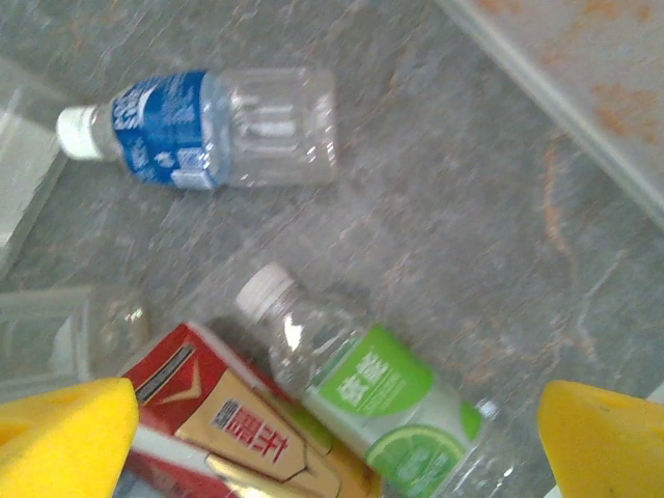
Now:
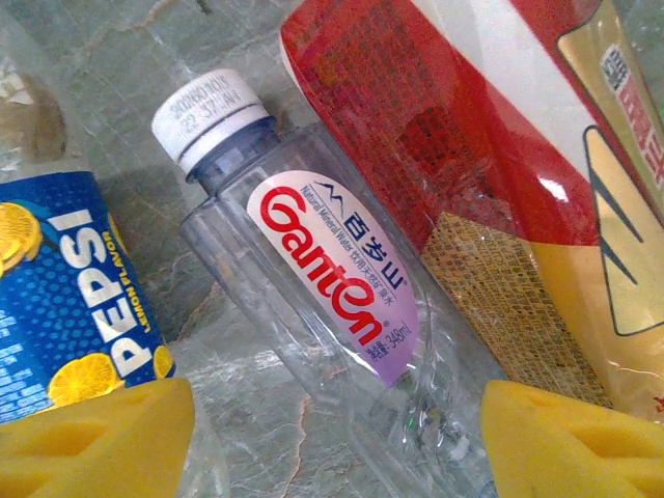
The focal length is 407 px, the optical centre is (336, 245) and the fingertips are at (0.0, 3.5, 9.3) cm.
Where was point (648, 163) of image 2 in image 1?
[256, 449]
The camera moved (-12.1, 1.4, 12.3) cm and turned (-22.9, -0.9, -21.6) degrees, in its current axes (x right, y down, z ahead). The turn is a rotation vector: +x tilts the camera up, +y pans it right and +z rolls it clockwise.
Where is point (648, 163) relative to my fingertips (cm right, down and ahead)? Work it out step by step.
Match in image 1: (256, 449)
Lens distortion: small
Without the rotation = (256, 449) rotated by (22.9, 0.9, 21.6) degrees = (235, 237)
Shift in x = 235 − 648 = -413 px
Pixels from centre = 235 − 336 = -101 px
Depth = (focal length × move right − pixels from centre × move ahead) ÷ shift = (407 × (-12.1) − (-101) × 12.3) ÷ (-413) = (-4924.7 − (-1242.3)) ÷ (-413) = -3682.4 ÷ (-413) = 8.9 cm
Right of the camera = (x − centre x) × depth ÷ focal length = (648 − 336) × 8.9 ÷ 407 = 6.8 cm
Down from the camera = (y − centre y) × depth ÷ focal length = (163 − 245) × 8.9 ÷ 407 = -1.8 cm
From the fingertips = (right, down, depth) − fingertips = (6.8, -1.8, 8.9) − (0.0, 3.5, 9.3) = (6.8, -5.3, -0.4) cm
Between the fingers? no
